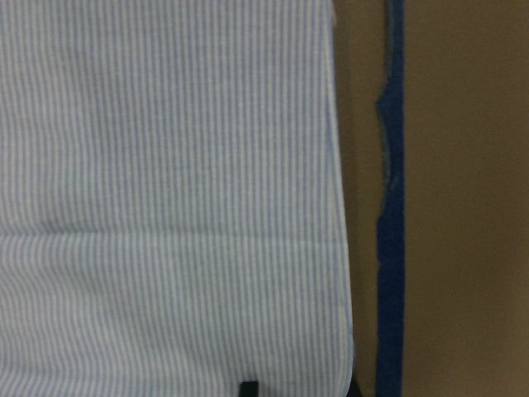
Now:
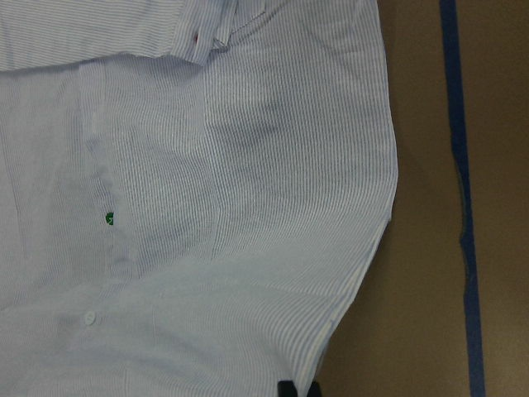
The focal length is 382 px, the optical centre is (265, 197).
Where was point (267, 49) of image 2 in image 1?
out of view
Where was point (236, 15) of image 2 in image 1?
out of view
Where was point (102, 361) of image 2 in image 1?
out of view
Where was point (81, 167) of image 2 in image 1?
out of view
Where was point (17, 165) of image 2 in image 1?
out of view
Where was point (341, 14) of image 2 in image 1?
out of view
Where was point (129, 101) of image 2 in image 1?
out of view
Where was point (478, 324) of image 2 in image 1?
[397, 278]
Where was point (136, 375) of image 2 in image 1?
out of view
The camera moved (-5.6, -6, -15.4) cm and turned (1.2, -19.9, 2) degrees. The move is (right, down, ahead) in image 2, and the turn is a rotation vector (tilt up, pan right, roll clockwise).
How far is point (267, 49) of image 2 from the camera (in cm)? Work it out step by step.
In image 1: out of view, so can't triangulate
Estimated depth ≈ 29.3 cm
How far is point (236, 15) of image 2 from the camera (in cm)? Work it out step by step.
In image 1: out of view, so can't triangulate
Estimated depth ≈ 30.1 cm
